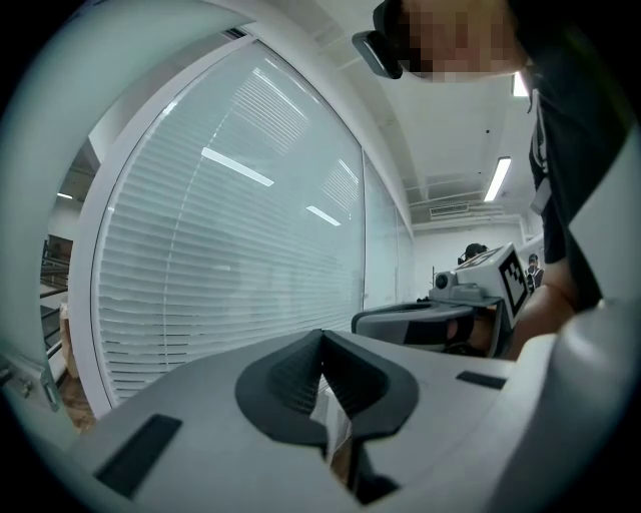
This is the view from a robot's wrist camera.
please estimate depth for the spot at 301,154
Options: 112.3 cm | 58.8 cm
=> 58.8 cm
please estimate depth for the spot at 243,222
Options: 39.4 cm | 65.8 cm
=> 39.4 cm
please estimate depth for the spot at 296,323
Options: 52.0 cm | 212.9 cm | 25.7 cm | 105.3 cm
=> 52.0 cm
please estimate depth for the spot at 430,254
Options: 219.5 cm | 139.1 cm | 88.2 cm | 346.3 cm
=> 346.3 cm
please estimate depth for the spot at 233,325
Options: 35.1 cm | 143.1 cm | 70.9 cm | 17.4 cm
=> 35.1 cm
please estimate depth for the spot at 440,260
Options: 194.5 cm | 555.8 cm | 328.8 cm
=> 328.8 cm
